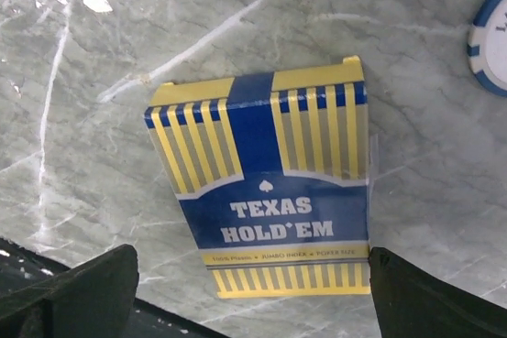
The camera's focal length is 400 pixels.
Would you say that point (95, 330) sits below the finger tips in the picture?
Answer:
Yes.
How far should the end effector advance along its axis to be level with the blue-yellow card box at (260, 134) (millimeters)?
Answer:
Something like 10 mm.
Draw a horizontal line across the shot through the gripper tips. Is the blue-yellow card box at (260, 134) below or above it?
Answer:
In the shot, the blue-yellow card box at (260, 134) is above the gripper tips.
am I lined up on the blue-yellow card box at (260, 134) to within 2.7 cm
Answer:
No.
